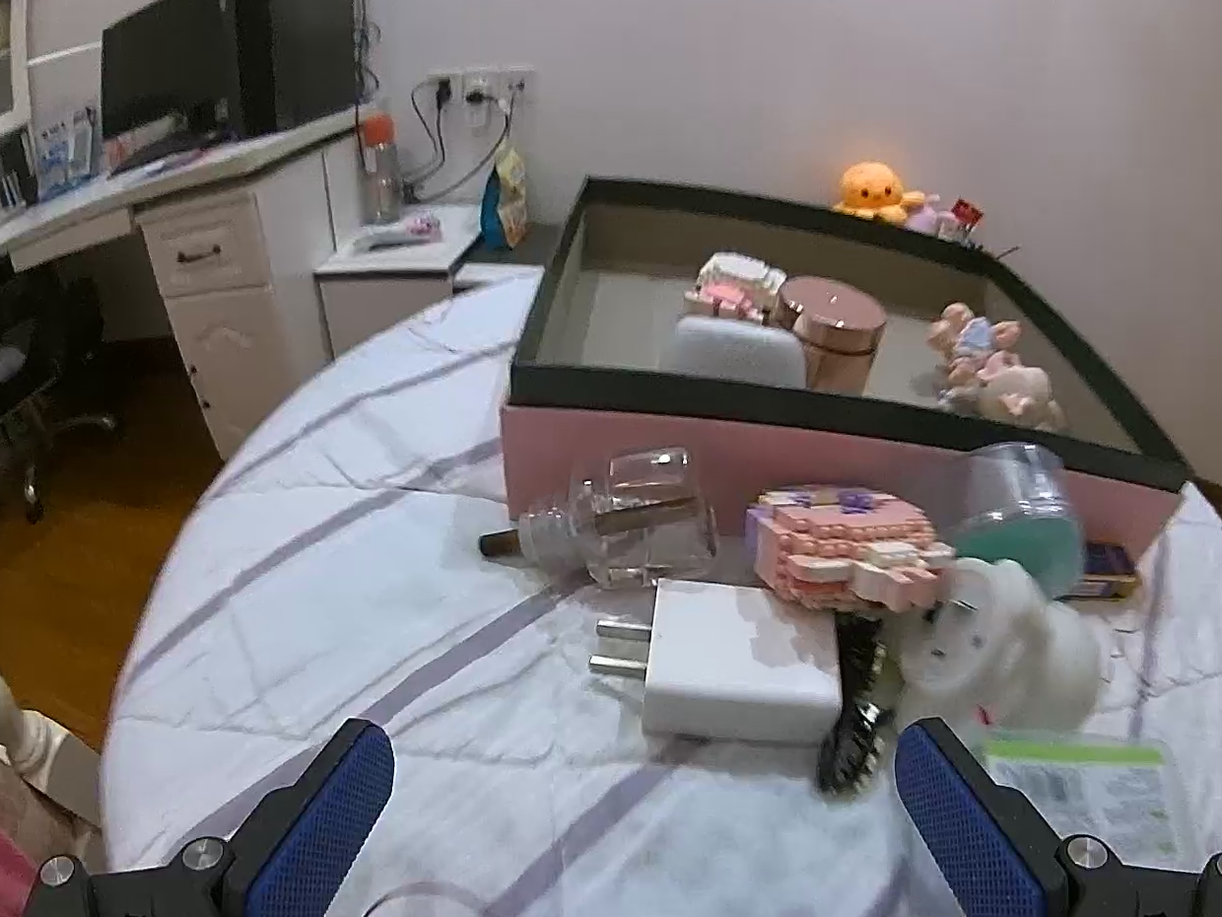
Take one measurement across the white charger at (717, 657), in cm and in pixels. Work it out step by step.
True span ≈ 4.0 cm
Endpoints: (711, 738), (724, 585)
Span in the image = √((724 - 711)² + (738 - 585)²) = 154 px
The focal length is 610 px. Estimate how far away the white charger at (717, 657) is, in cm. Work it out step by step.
Distance = focal length · true span / span in the image = 610 · 4.0 / 154 = 15.8 cm
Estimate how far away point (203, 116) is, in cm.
88.1
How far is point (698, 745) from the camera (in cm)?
14.8
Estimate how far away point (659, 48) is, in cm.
95.1
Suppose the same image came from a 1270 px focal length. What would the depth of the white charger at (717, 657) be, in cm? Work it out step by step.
Distance = focal length · true span / span in the image = 1270 · 4.0 / 154 = 33.0 cm
